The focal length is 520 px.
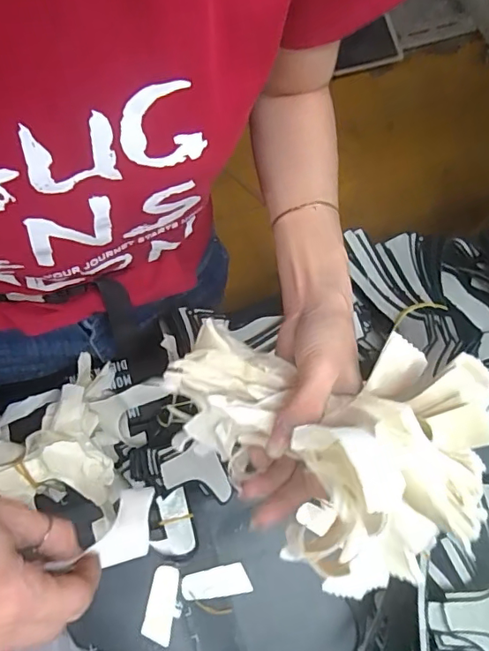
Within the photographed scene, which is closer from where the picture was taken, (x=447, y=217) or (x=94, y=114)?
(x=94, y=114)

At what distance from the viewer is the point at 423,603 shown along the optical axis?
46.9 centimetres

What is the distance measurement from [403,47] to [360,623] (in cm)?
159.5

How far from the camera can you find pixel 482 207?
146.1cm

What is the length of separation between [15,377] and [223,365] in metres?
0.369

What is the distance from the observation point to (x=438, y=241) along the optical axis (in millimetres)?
565

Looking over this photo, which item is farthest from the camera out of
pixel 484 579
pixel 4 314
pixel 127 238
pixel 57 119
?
pixel 484 579

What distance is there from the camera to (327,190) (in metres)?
0.384

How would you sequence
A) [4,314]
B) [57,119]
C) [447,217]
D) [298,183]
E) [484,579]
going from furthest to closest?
[447,217] → [484,579] → [4,314] → [298,183] → [57,119]

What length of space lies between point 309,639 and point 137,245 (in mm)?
424

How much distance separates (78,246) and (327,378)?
0.565ft

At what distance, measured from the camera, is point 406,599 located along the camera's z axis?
479 millimetres

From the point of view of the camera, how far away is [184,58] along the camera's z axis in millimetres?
242

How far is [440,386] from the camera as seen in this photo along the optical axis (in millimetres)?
259

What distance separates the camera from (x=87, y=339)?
20.56 inches

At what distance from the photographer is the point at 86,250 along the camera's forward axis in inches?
13.03

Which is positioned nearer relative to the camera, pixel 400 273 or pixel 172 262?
pixel 172 262

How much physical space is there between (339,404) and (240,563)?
12.11 inches

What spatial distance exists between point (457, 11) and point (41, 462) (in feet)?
6.112

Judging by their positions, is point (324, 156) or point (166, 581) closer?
point (324, 156)

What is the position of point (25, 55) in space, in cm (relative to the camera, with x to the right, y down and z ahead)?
(-8.9, -11.0, 20.9)

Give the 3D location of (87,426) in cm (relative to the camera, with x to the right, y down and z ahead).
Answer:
(-15.3, 9.8, 50.2)

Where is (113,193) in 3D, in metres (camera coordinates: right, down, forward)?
(-0.074, -0.075, 0.293)
